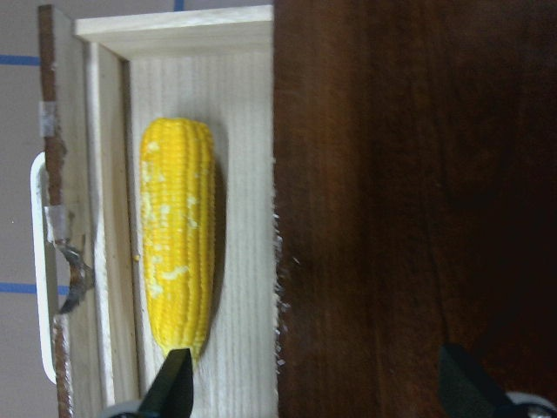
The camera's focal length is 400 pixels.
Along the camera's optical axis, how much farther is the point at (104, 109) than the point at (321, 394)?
6.0 cm
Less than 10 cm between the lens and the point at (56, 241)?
nope
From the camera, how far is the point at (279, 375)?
21.5 cm
